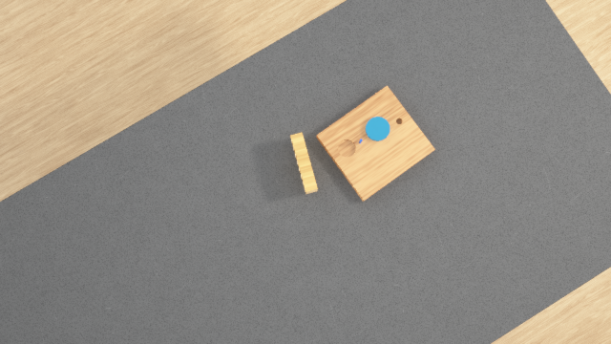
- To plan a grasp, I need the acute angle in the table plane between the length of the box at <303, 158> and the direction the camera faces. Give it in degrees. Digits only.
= 13
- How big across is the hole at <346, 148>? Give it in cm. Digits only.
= 3.4
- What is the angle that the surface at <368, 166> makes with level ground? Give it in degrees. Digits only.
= 0
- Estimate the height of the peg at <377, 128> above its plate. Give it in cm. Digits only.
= 0.8
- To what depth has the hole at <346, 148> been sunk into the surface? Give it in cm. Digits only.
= 0.6
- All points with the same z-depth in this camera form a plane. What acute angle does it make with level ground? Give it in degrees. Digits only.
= 7
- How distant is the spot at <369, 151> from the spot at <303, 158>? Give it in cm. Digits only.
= 13.3
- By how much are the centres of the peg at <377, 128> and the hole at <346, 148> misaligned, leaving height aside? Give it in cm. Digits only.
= 6.9
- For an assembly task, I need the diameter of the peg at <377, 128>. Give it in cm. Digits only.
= 4.6
